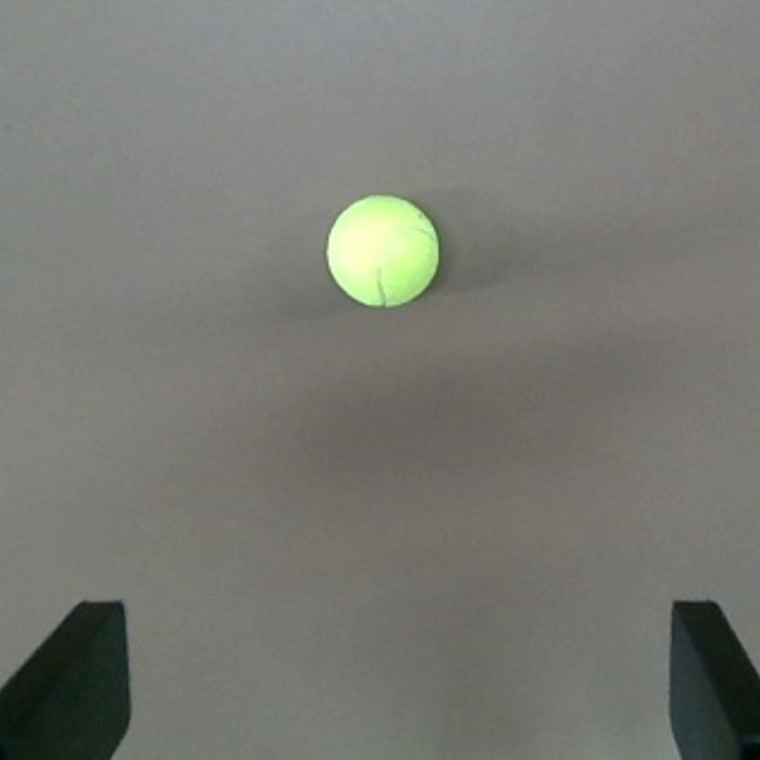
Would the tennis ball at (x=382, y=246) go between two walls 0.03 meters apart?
No.
